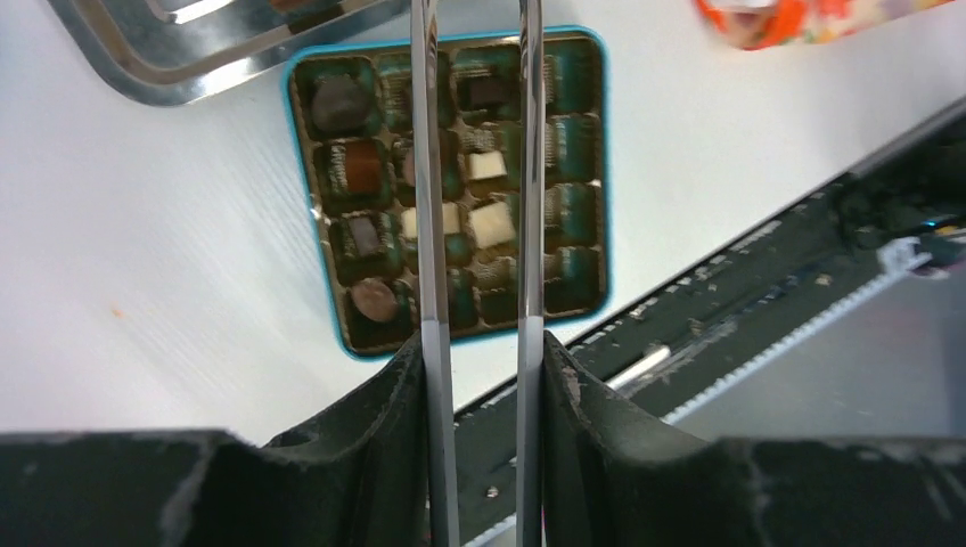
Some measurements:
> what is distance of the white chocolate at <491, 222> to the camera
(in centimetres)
33.2 centimetres.
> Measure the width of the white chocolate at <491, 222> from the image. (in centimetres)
2.5 centimetres.
